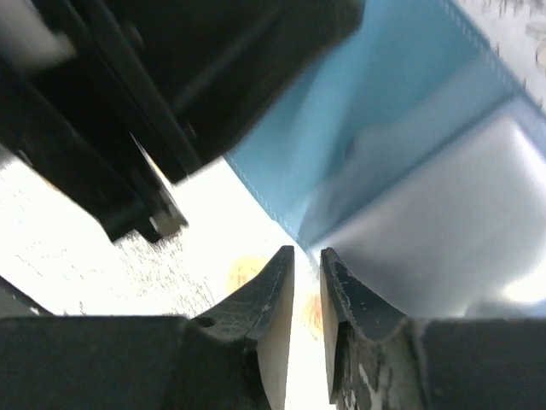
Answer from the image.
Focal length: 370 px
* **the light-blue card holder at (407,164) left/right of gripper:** Right.
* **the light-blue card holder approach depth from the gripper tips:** 2.2 cm.
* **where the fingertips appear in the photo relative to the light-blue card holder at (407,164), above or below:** Below.
